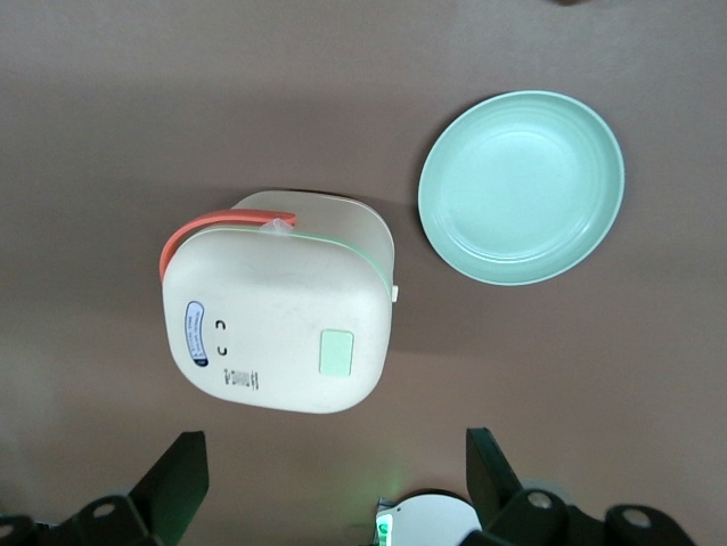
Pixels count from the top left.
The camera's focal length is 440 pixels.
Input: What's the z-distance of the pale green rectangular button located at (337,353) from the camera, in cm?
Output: 35.2 centimetres
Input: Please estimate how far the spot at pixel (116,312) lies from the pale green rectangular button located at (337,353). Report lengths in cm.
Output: 39.1 centimetres
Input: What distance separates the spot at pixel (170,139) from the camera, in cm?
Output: 48.1 centimetres
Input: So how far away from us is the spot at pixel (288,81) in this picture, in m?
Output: 0.441 metres
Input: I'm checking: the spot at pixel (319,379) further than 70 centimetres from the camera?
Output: nope
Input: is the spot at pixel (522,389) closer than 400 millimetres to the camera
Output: nope
